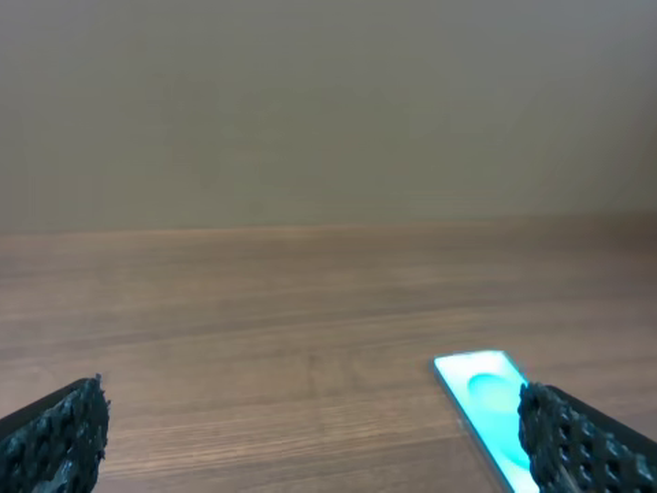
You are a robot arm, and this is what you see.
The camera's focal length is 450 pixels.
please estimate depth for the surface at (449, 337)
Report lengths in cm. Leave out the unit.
43
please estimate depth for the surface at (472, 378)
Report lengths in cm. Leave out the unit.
37
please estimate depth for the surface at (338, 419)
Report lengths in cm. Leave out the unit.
33
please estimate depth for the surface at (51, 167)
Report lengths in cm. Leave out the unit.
55
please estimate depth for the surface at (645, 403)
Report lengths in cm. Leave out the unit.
36
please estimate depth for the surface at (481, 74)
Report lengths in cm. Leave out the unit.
61
